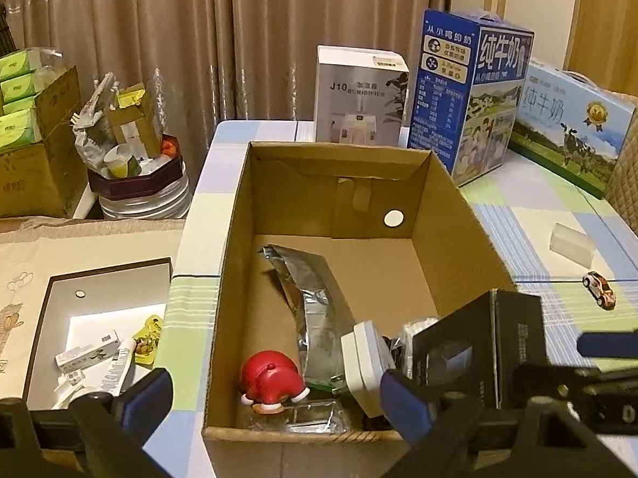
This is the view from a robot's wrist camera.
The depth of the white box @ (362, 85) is 20.9 inches.
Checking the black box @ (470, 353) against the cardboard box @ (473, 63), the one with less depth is the black box.
